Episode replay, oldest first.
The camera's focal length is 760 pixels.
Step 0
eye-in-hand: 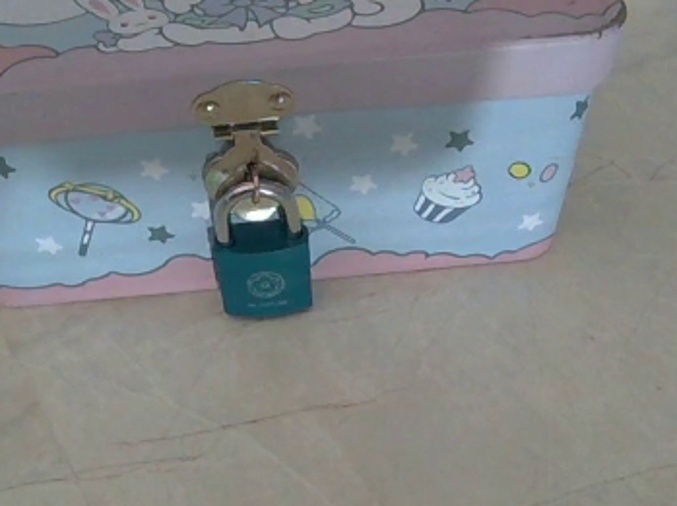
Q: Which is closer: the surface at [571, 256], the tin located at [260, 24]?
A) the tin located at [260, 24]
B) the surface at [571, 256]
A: A
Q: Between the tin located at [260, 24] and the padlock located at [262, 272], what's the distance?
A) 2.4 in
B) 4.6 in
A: A
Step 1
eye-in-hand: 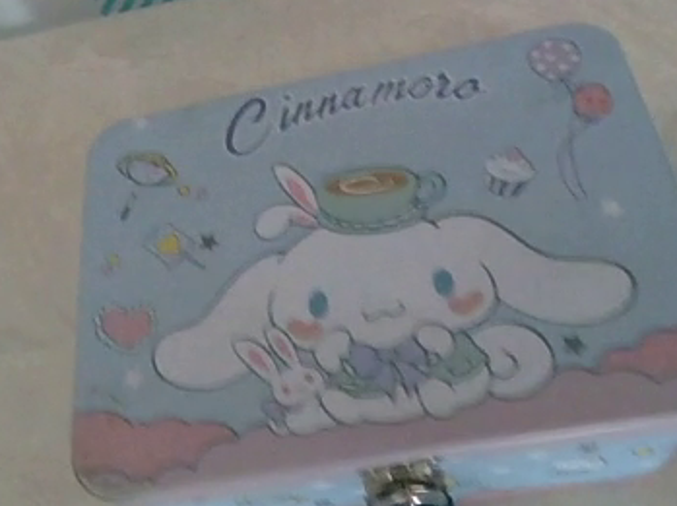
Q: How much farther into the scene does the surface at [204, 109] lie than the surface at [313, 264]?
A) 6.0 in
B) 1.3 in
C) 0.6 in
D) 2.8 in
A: B
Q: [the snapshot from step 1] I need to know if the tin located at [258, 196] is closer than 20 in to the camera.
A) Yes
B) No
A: A
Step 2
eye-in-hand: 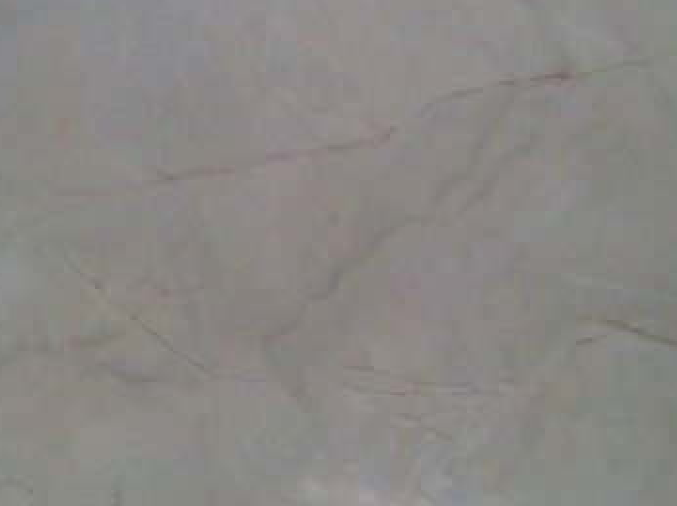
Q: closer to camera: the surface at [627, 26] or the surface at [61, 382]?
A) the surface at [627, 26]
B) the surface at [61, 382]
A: A
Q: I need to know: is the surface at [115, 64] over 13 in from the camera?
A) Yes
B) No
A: B
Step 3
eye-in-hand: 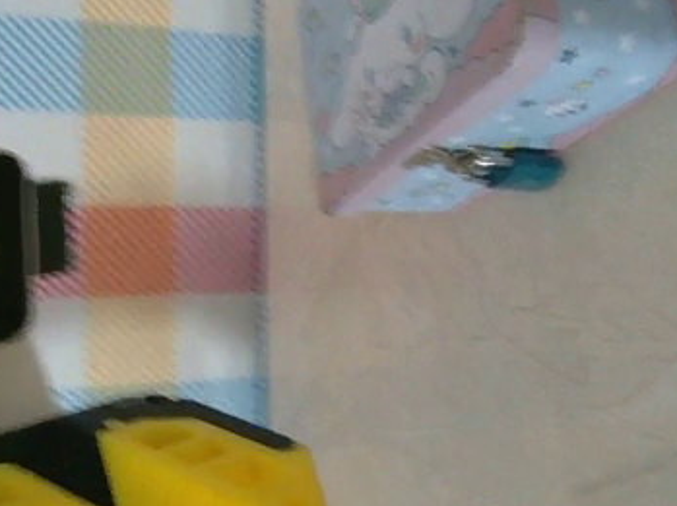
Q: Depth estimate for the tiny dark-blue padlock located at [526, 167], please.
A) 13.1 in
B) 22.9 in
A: A
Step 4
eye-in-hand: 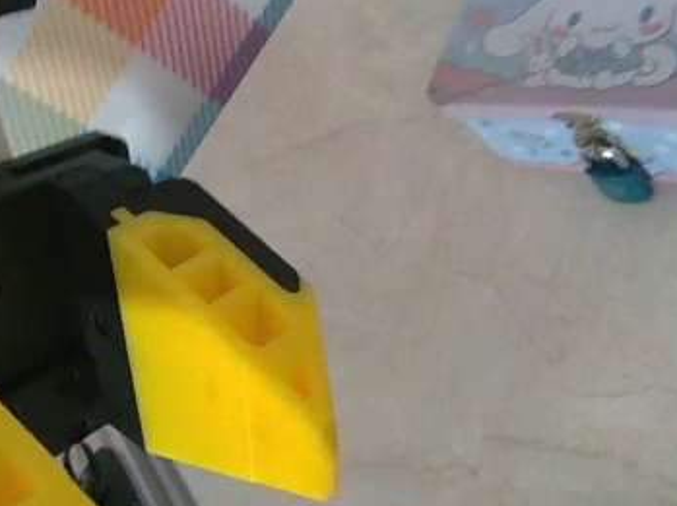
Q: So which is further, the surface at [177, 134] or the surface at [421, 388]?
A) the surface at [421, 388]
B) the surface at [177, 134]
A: B
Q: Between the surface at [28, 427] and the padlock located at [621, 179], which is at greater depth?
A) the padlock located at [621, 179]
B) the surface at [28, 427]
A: A
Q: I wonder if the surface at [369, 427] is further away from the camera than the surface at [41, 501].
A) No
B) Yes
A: B
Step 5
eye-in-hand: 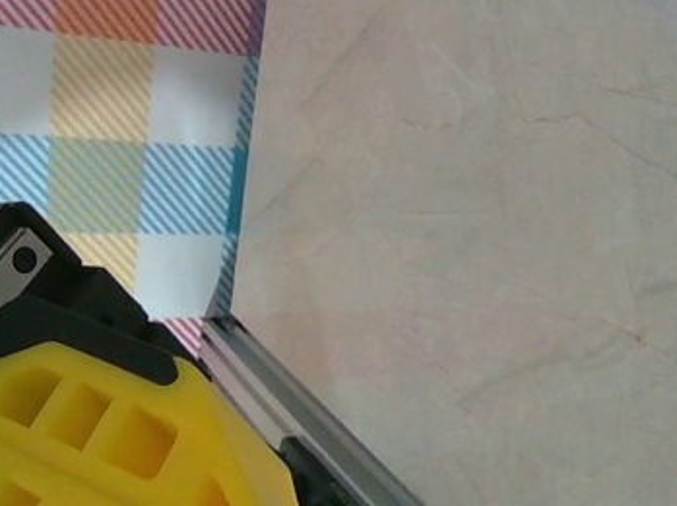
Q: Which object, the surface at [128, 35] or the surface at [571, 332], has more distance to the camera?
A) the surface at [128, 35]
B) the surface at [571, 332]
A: A
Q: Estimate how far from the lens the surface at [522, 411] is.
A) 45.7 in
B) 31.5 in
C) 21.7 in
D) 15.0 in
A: D
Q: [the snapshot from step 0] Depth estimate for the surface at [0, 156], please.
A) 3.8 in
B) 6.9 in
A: B
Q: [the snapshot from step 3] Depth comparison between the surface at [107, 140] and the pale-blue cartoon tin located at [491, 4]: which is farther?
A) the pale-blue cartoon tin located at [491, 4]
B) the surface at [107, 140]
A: B
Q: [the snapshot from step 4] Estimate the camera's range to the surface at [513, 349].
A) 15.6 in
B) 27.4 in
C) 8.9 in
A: A
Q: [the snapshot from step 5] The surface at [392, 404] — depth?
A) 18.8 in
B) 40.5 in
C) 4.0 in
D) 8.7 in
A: A
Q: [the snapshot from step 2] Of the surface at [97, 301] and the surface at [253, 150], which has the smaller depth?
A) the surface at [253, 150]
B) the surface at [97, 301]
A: A
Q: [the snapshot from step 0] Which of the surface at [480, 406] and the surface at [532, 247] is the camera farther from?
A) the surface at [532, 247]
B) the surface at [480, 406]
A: A
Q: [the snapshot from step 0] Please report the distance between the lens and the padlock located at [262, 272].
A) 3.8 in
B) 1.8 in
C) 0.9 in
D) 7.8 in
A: D
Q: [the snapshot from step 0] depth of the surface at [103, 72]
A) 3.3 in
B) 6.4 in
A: B
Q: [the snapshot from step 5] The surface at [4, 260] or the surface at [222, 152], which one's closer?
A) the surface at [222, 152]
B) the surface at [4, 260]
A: B
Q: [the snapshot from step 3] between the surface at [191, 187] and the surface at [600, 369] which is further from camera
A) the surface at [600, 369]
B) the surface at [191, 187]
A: B
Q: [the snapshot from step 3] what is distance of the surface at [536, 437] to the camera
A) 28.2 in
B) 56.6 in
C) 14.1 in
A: C
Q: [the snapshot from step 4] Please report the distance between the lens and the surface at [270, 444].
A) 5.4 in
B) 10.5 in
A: A
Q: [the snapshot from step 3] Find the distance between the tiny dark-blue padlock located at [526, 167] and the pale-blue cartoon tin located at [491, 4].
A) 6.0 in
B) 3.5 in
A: B
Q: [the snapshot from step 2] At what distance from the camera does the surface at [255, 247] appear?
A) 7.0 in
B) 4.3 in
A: A
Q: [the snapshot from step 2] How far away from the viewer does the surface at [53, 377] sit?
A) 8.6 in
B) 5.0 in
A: A
